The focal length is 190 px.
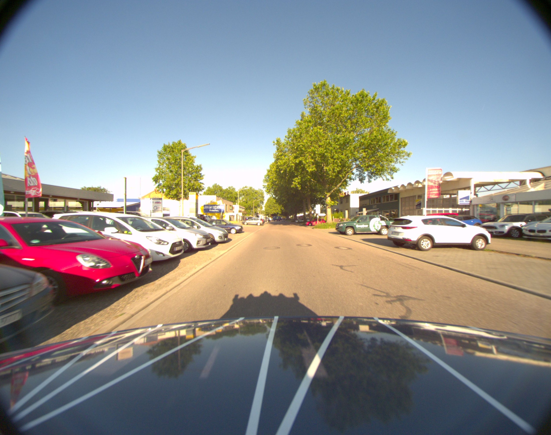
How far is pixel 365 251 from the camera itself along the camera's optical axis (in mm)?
10247

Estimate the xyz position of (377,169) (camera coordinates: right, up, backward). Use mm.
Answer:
(11098, 5505, -21263)

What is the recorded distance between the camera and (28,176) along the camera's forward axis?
33.1ft

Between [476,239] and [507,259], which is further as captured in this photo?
[476,239]

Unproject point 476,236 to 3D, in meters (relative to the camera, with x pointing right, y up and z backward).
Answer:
(9.32, -0.78, -9.02)

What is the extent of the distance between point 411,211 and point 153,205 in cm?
3502

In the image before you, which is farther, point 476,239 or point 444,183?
point 444,183

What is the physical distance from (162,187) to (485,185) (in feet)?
144

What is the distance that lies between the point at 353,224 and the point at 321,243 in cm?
586

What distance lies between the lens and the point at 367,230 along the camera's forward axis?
17.1 m

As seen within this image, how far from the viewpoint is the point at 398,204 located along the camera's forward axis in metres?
31.5

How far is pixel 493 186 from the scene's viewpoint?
22.7 m

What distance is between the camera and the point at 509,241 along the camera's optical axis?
1249 centimetres

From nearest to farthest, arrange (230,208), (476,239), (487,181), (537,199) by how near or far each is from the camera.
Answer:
(476,239) < (537,199) < (487,181) < (230,208)

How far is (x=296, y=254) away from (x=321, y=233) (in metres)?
12.2

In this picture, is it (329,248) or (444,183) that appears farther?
(444,183)

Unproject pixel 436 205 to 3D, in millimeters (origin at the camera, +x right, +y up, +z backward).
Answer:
(21334, 1917, -25880)

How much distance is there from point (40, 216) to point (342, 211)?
6238 centimetres

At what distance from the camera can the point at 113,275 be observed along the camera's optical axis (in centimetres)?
362

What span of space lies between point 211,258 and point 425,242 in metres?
9.51

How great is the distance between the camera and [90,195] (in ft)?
57.5

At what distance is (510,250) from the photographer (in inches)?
376

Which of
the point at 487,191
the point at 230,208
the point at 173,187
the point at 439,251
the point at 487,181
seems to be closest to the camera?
the point at 439,251
